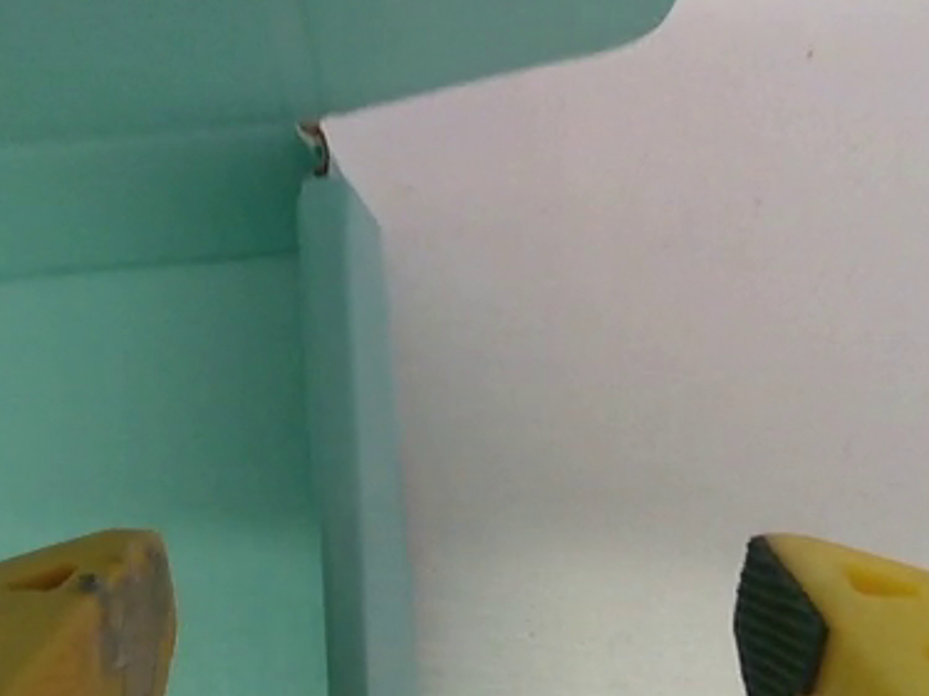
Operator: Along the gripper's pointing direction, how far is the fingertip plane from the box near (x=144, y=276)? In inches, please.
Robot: 2.6 in
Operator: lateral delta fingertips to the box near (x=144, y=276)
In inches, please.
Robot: 2.0 in to the left
